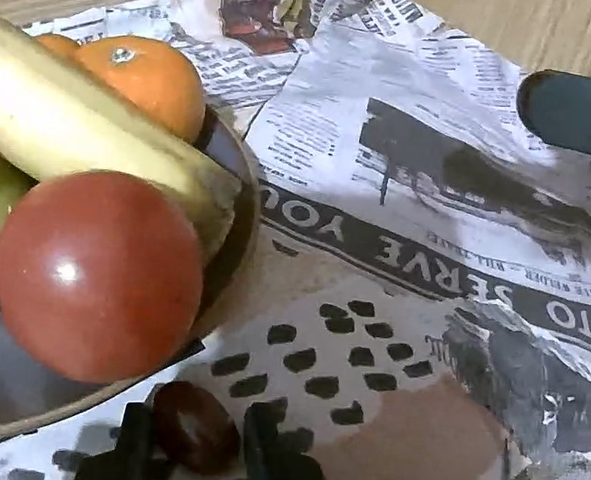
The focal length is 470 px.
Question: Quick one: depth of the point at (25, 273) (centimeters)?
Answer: About 7.9 centimeters from the camera.

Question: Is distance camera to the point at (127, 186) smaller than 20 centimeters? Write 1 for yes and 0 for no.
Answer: 1

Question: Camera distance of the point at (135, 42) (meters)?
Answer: It's about 0.159 meters away.

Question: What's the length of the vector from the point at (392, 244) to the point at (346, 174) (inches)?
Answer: Somewhere around 1.8 inches.

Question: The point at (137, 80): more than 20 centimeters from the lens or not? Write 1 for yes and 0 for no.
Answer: 0

